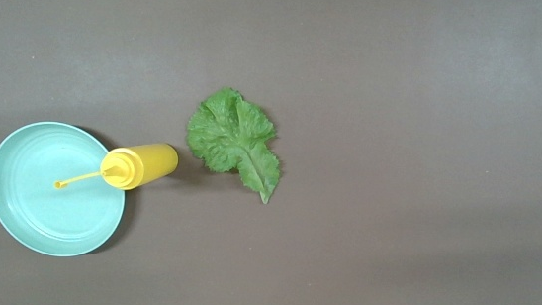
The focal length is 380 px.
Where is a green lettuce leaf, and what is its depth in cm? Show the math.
Pixel: (229, 130)
Endpoints: (196, 111), (279, 170)
Size in the image = sqrt((279 - 196)**2 + (170 - 111)**2) = 102 px
Physical size ~ 14.6 cm
Distance from the camera = focal length * physical size / size in the image = 380 * 14.6 / 102 = 54.4 cm
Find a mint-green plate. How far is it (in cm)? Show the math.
Pixel: (58, 222)
Endpoints: (29, 125), (79, 253)
Size in the image = sqrt((79 - 29)**2 + (253 - 125)**2) = 137 px
Physical size ~ 19.6 cm
Distance from the camera = focal length * physical size / size in the image = 380 * 19.6 / 137 = 54.4 cm
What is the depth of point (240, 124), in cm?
54.0
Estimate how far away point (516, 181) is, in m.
0.561
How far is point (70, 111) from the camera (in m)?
0.554
